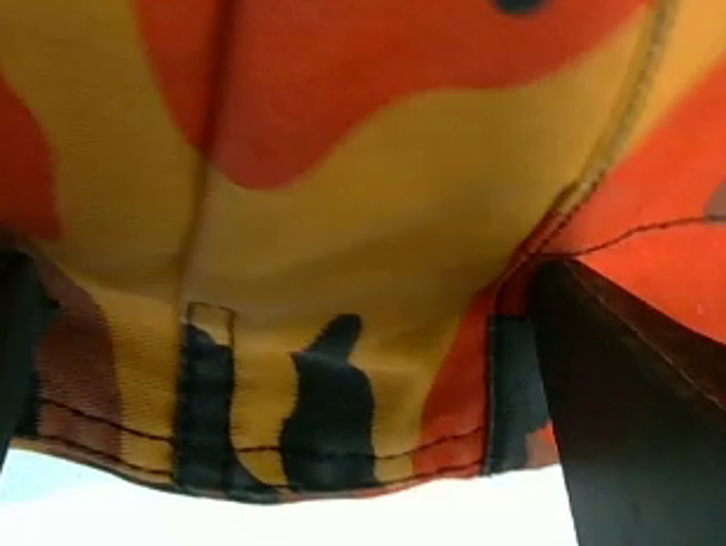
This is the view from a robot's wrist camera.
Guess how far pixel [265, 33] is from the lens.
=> 10.6 centimetres.
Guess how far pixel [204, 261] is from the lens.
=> 13.2 centimetres.
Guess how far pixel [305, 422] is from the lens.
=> 15.5 centimetres.
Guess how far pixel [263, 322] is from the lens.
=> 14.4 centimetres.
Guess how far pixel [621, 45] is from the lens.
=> 11.7 centimetres.
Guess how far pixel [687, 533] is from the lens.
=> 9.3 centimetres.
